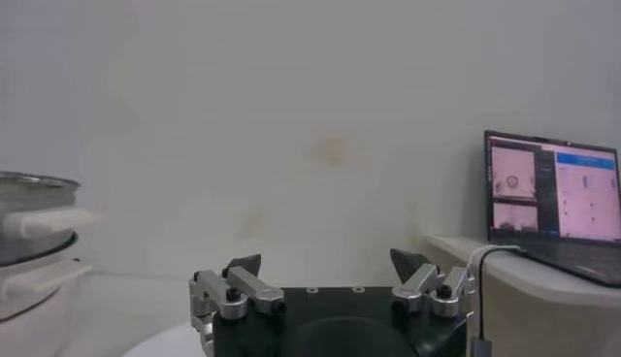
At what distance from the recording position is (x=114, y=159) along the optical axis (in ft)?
2.207

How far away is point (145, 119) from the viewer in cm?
67.7

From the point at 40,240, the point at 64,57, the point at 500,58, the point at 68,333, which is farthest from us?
the point at 500,58

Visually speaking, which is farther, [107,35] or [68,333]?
[107,35]

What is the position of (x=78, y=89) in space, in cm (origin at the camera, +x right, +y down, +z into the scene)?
(-48.8, -19.1, 65.9)

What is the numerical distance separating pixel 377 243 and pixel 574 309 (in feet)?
1.274

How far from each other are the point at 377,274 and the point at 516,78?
0.570 m

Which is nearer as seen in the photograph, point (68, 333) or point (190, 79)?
point (68, 333)

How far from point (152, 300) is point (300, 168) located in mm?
386

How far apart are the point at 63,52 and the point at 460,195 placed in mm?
914

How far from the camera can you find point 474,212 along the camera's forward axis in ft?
2.496

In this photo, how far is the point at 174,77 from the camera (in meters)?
0.680

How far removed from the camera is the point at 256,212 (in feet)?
2.334

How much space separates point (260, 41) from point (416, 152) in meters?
0.429

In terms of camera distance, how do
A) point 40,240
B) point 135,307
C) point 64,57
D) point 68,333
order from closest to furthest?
point 40,240, point 68,333, point 135,307, point 64,57

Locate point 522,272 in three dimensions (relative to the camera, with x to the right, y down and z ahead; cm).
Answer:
(30.5, 13.1, 46.7)

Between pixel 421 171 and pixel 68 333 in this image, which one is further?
pixel 421 171

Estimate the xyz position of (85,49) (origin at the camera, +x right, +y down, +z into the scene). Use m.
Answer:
(-0.471, -0.273, 0.659)

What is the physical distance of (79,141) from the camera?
66.3cm

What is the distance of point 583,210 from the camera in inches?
28.15

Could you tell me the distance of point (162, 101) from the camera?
26.76 inches

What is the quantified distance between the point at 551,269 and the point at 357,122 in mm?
447

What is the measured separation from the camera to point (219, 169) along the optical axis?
2.291 ft
